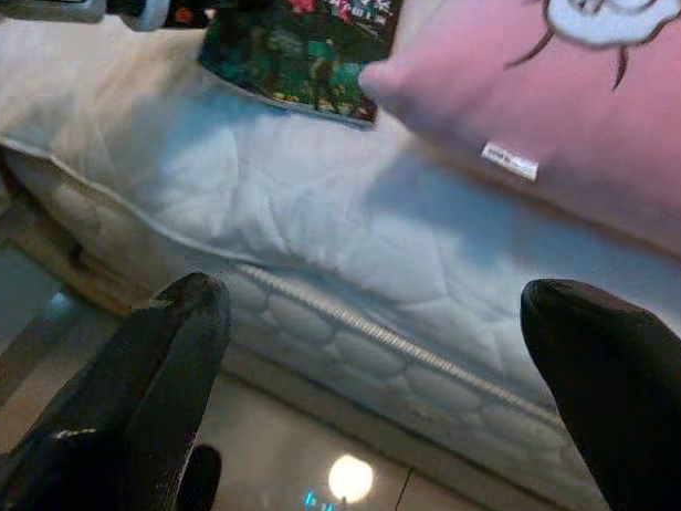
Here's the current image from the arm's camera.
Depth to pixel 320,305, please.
About 38.1cm.
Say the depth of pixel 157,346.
About 6.7cm.
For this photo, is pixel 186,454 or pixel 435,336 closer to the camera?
Pixel 186,454.
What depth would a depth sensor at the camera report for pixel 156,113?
About 37.6cm.
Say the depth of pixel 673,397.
About 6.0cm.
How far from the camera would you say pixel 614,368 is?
About 7.1cm.
